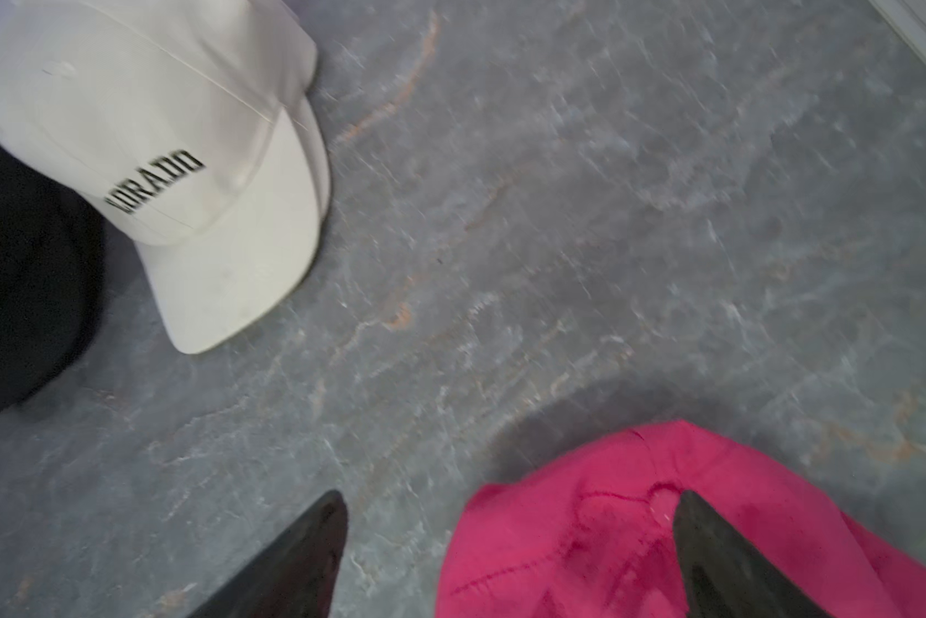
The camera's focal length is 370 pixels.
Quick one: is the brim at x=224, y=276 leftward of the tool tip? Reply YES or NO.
YES
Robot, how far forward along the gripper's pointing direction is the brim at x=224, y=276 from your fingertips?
Only counting the approach direction, the brim at x=224, y=276 is forward of the fingertip plane by 0.182 meters.
